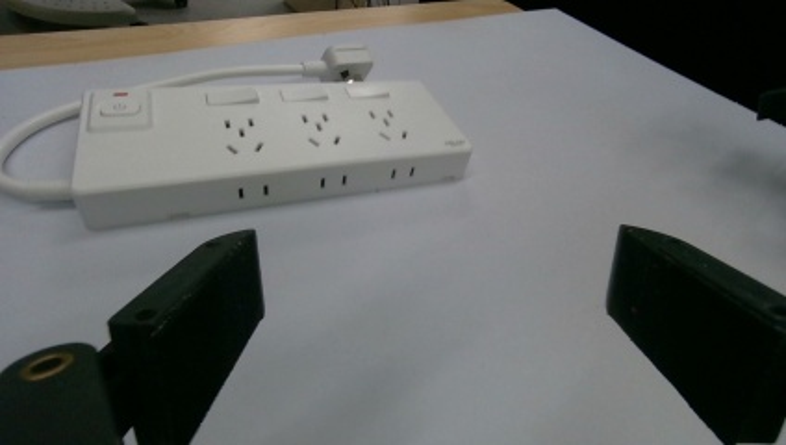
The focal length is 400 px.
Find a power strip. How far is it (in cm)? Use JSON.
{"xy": [195, 151], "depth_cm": 20.7}
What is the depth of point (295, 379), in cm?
16.2
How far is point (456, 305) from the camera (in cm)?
20.2
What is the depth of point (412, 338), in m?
0.18
